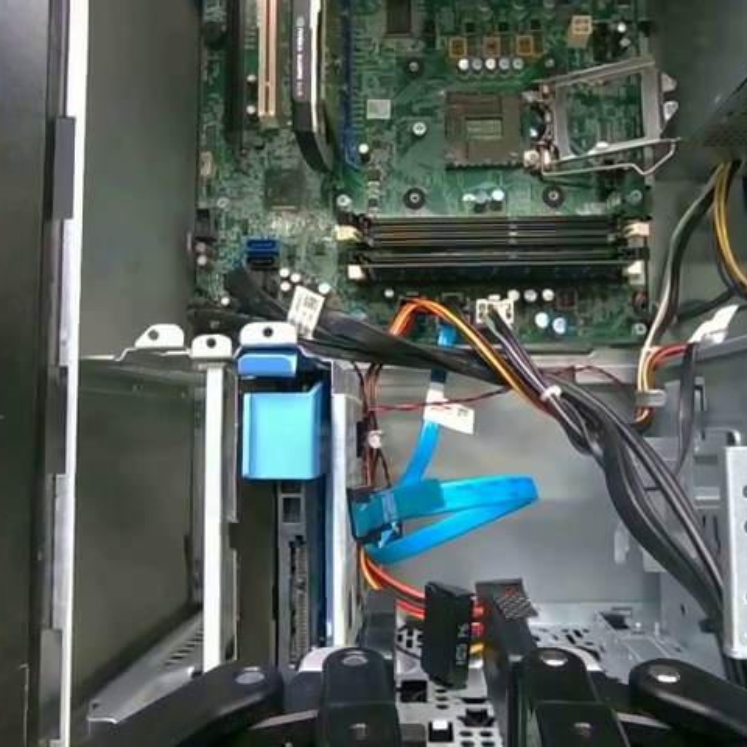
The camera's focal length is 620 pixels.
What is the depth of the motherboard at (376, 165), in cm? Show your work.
True size ≈ 24.0 cm
Endpoints: (200, 158), (645, 177)
Size in the image = √((645 - 200)² + (177 - 158)²) = 445 px
Distance = focal length · true size / size in the image = 620 · 24.0 / 445 = 33.4 cm
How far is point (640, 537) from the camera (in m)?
0.218
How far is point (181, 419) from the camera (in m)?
0.327
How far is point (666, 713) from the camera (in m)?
0.103
